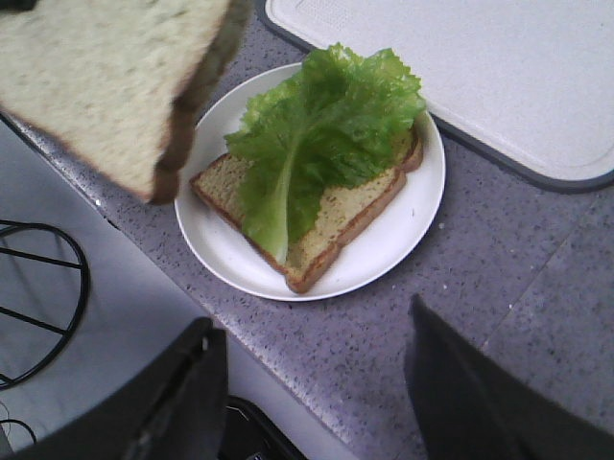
For alignment with the bread at pixel (113, 77), the direction of travel is left.
The camera sees the bright green ruffled lettuce leaf at a depth of 30 cm.
The camera is separated from the bread at pixel (113, 77) by 19 cm.
Judging by the wrist camera, the tool tip reaches alignment with the bread at pixel (113, 77) by moving up.
